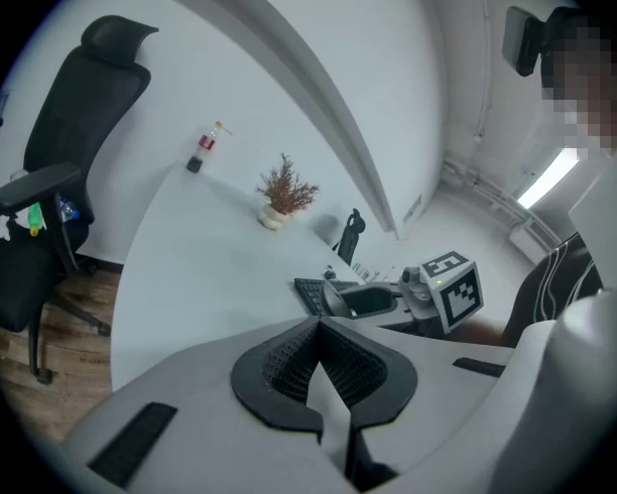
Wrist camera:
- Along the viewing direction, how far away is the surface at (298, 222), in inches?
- 45.9 in
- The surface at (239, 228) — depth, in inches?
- 17.5 in
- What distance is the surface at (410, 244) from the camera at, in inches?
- 110.6 in
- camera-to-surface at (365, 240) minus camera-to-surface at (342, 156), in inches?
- 47.3 in
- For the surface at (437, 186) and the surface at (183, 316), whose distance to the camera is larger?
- the surface at (437, 186)
